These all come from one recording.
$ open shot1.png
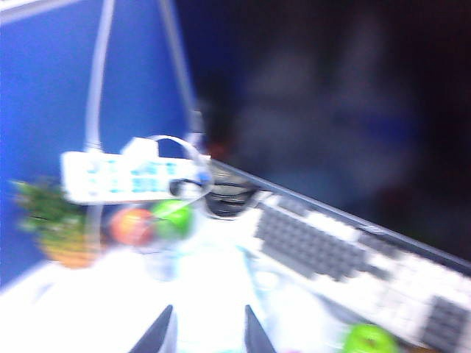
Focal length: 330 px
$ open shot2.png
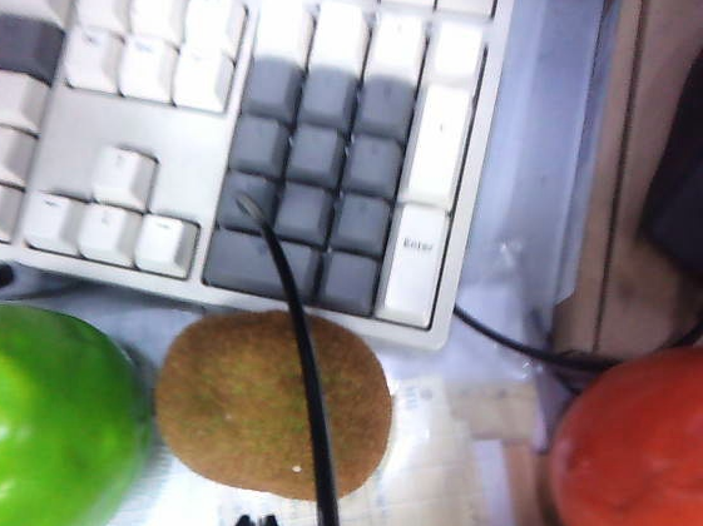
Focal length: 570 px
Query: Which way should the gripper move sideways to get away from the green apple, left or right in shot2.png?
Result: right
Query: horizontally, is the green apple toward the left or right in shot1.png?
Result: right
